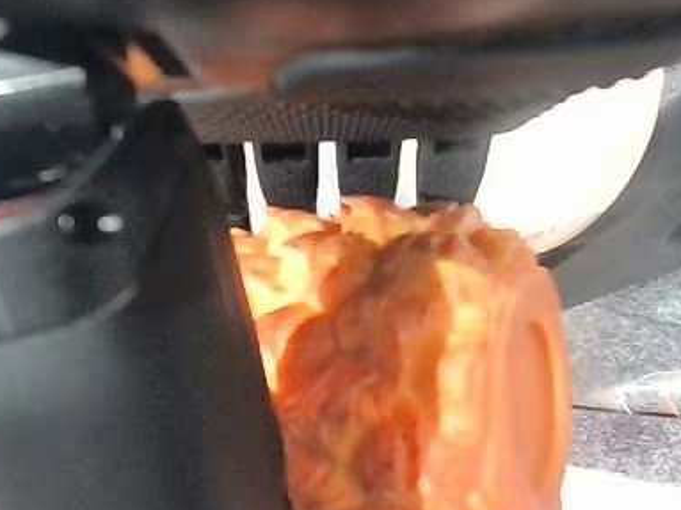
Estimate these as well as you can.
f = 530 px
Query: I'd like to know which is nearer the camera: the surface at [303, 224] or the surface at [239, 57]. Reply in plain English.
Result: Measured from the camera, the closer of the surface at [303, 224] and the surface at [239, 57] is the surface at [239, 57].
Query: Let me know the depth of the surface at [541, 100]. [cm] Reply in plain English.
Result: The camera is separated from the surface at [541, 100] by 7cm.
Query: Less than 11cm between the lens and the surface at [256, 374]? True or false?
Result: true
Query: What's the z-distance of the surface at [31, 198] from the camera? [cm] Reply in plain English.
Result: The photo places the surface at [31, 198] at a depth of 5cm.
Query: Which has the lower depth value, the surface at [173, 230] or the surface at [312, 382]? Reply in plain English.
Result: Comparing the surface at [173, 230] and the surface at [312, 382], the smaller distance from the camera belongs to the surface at [173, 230].
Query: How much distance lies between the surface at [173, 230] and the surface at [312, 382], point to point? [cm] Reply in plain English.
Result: The estimated distance from the surface at [312, 382] to the surface at [173, 230] is 5cm.
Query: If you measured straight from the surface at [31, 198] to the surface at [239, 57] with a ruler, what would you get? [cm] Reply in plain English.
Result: Measured point to point, the surface at [31, 198] and the surface at [239, 57] are 3cm apart.
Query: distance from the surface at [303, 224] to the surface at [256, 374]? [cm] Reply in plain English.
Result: The direct distance between the surface at [303, 224] and the surface at [256, 374] works out to 6cm.
